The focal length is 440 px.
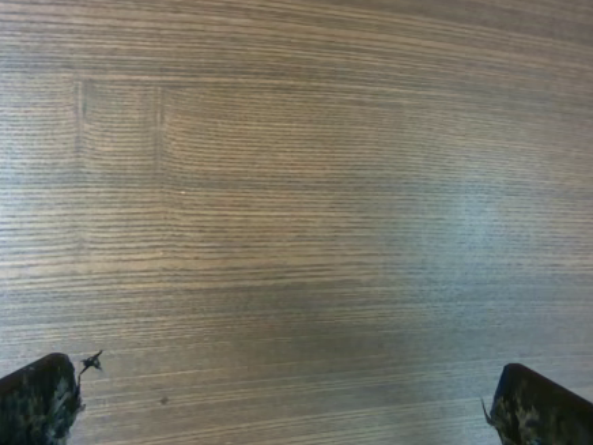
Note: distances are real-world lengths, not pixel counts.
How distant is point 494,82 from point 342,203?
0.408ft

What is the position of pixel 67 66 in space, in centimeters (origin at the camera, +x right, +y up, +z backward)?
(-10.8, 7.4, -20.6)

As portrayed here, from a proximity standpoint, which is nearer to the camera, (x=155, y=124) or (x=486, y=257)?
(x=155, y=124)

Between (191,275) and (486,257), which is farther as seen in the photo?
(486,257)

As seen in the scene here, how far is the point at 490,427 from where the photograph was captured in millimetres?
295

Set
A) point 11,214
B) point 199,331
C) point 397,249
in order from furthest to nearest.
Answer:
point 397,249, point 199,331, point 11,214

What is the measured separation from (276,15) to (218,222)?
0.113 m

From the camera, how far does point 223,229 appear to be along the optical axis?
0.233 metres

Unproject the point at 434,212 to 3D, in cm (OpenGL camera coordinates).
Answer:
(8.4, 0.6, -26.8)

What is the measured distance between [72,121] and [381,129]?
16.2cm

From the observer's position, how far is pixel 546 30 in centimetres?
28.0

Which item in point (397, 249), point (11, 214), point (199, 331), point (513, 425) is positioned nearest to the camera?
point (513, 425)

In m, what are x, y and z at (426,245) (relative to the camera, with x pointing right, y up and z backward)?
(0.079, -0.014, -0.269)

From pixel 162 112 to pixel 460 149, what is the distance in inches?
6.86

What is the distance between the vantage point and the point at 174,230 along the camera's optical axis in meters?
0.226

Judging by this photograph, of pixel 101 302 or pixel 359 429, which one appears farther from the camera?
pixel 359 429

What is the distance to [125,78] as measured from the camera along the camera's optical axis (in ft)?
0.702

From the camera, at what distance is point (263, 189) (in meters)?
0.237

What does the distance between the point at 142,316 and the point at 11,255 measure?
6.7 cm

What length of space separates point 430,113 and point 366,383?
0.542 feet

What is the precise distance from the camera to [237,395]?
0.243 m

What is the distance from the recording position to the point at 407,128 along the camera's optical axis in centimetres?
25.8

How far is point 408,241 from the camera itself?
0.265 meters
